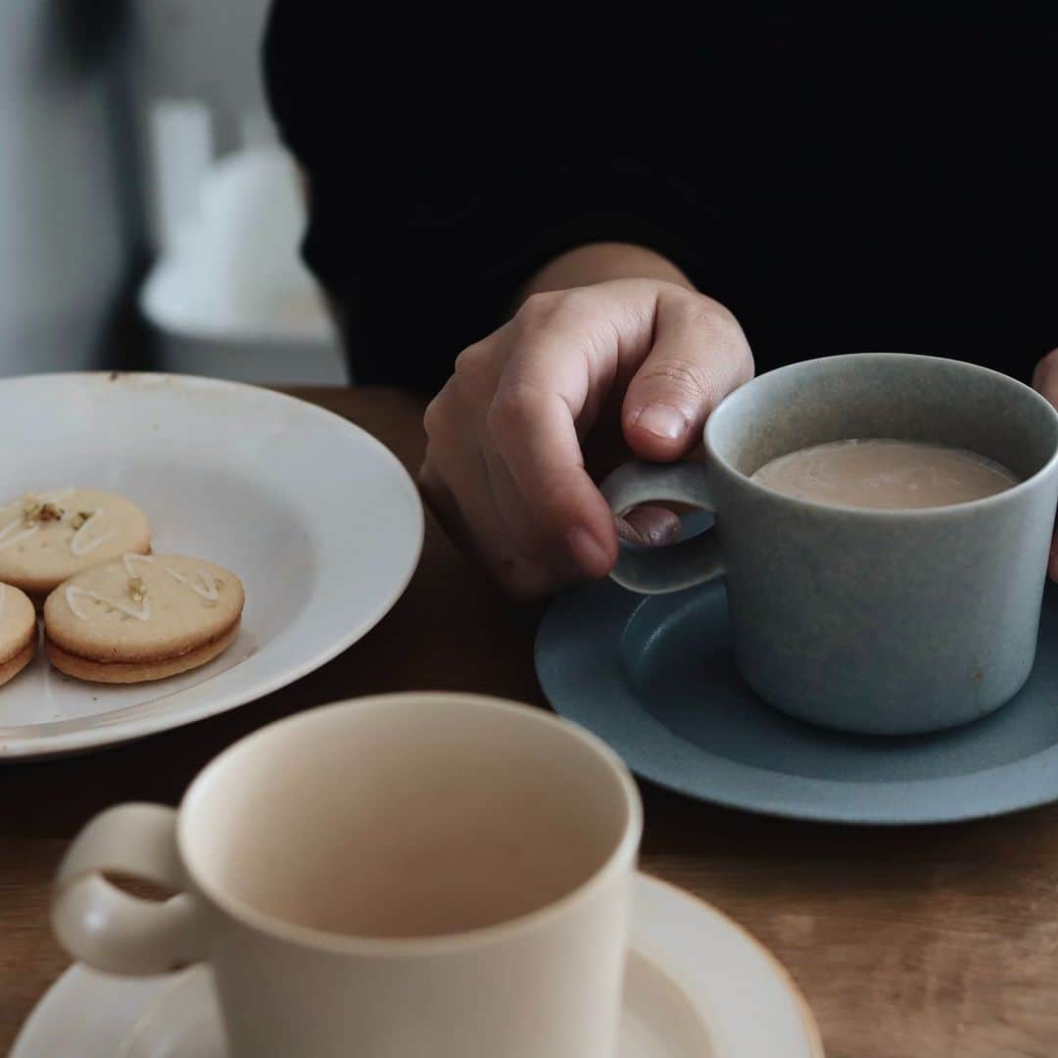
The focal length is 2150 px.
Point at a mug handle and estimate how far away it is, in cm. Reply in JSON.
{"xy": [120, 912], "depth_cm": 40.4}
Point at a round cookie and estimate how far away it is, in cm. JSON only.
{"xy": [142, 617], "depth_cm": 59.0}
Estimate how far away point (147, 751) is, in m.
0.544
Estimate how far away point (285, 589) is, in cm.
61.8
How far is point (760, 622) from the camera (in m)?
0.533
